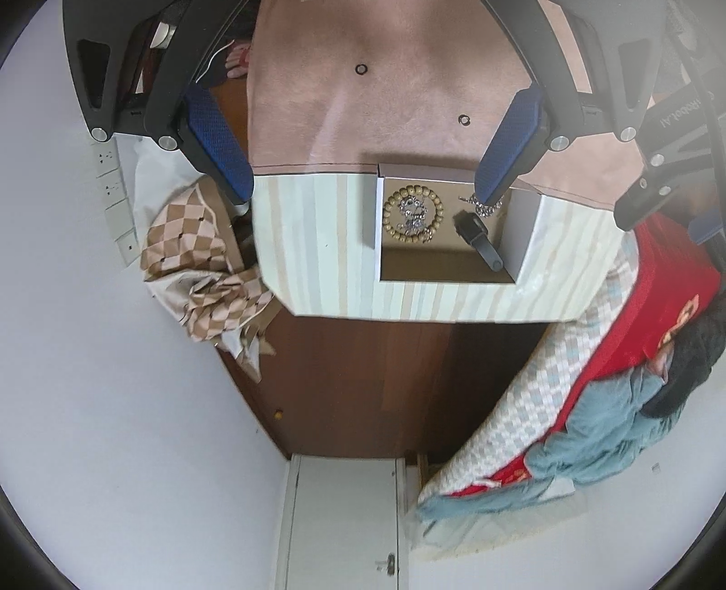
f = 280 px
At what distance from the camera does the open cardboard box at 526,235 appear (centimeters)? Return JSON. {"answer_cm": 28.0}
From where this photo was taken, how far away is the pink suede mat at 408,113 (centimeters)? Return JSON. {"answer_cm": 26.5}
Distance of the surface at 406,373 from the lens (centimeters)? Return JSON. {"answer_cm": 121.8}
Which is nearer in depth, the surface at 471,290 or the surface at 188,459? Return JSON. {"answer": "surface at 471,290"}
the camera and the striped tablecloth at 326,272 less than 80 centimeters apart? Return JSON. {"answer": true}
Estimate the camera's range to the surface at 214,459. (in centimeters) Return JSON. {"answer_cm": 89.4}
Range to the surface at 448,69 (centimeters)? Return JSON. {"answer_cm": 23.1}
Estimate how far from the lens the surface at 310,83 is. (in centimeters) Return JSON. {"answer_cm": 24.6}
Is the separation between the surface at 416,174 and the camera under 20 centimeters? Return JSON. {"answer": false}
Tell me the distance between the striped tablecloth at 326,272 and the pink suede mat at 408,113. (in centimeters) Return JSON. {"answer_cm": 23.2}
